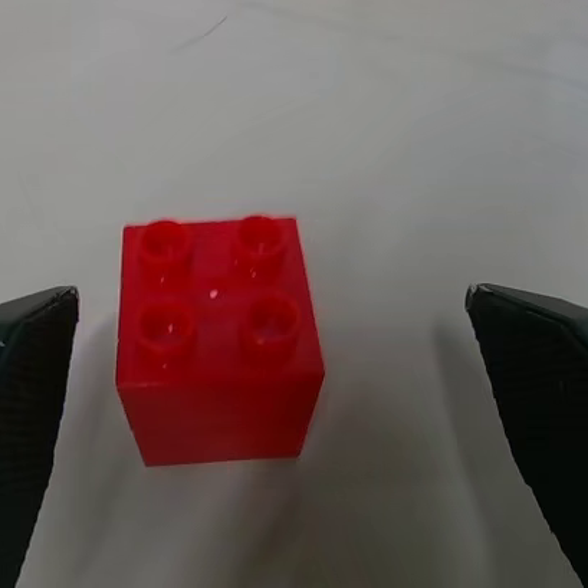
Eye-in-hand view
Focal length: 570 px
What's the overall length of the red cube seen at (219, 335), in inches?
about 1.6 in
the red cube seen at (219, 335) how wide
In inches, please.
about 1.2 in
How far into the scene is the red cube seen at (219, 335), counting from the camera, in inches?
about 3.3 in
